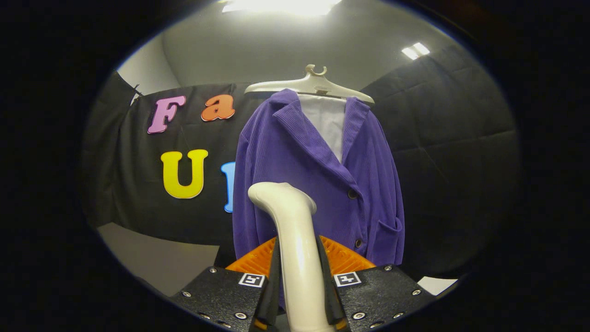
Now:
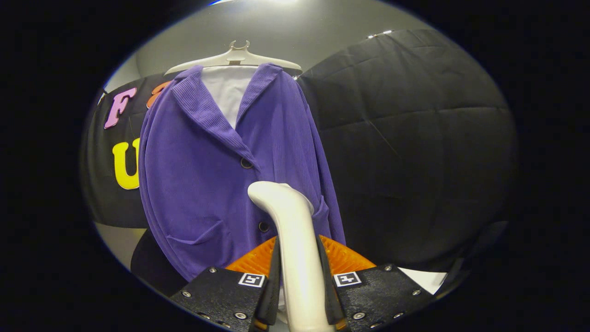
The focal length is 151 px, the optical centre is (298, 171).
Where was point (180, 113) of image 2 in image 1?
[289, 144]
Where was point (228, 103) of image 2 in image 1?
[330, 138]
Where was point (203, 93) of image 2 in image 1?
[309, 126]
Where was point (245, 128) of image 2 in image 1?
[351, 164]
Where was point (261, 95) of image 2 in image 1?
[359, 133]
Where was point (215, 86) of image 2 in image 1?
[315, 119]
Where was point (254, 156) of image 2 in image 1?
[359, 188]
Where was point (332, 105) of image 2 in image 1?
[387, 130]
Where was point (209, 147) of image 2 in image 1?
[322, 179]
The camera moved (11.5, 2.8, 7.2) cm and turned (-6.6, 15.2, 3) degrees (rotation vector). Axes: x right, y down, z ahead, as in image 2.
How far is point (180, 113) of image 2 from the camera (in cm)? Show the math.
Match in image 1: (289, 144)
Lens distortion: too large to triangulate
Depth by eye: about 18.5 cm
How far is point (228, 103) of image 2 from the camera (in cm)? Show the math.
Match in image 1: (330, 138)
Lens distortion: too large to triangulate
Depth by eye: about 23.9 cm
